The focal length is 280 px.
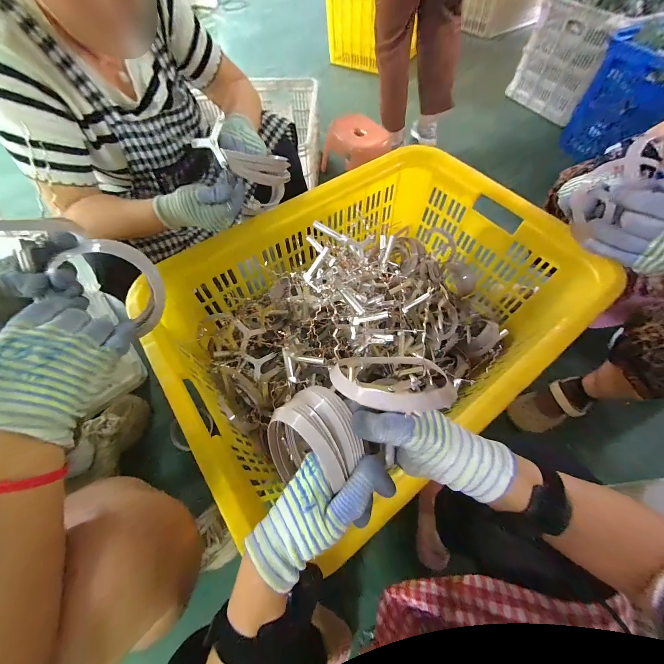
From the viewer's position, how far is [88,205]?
50.4 cm

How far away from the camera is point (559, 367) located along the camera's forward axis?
90.5 centimetres

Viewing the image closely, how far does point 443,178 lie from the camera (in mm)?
750

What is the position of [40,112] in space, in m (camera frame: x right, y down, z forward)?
(-0.472, -0.355, 0.460)

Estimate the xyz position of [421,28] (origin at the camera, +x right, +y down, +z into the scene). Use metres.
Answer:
(0.352, -1.196, 1.121)

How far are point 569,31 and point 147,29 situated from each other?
2046 mm

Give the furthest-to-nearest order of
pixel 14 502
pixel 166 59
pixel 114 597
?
pixel 166 59, pixel 114 597, pixel 14 502

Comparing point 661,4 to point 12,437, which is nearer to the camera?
point 12,437

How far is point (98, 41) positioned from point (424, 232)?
827 millimetres

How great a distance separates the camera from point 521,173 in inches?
75.09

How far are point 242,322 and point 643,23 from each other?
78.54 inches

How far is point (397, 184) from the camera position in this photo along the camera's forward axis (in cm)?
81.2

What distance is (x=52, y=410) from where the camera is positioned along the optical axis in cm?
24.7

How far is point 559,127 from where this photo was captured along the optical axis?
165.1 centimetres

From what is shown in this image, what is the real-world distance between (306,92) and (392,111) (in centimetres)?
40.2

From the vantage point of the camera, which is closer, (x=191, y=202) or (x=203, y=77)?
(x=191, y=202)

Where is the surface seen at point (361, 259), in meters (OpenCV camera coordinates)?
(0.071, -0.174, 0.684)

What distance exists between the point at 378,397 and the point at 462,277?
2.518ft

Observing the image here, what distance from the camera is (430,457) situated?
0.252 meters

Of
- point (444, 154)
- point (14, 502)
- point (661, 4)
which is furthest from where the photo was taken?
point (661, 4)

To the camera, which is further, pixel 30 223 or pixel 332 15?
pixel 332 15

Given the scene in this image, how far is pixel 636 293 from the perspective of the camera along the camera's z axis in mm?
685

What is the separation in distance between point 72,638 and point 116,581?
44 mm
